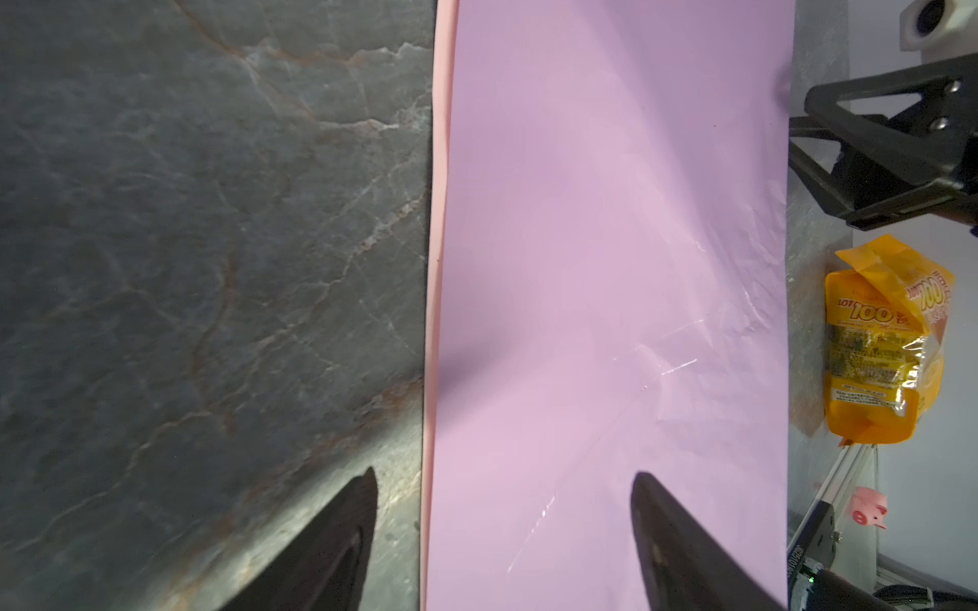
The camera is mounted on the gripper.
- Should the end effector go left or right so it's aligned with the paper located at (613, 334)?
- The paper located at (613, 334)? right.
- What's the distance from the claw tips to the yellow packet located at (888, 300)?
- It measures 42.4 centimeters.
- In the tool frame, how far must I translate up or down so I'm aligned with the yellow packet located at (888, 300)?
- The up/down move of the end effector in its own frame that lines it up with the yellow packet located at (888, 300) is 5.2 centimeters down.
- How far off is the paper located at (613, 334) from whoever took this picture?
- The camera is 16.6 centimeters from the paper located at (613, 334).
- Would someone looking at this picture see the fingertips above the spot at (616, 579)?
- Yes.
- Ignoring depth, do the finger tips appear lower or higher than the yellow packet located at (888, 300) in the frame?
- In the frame, the finger tips appear lower than the yellow packet located at (888, 300).
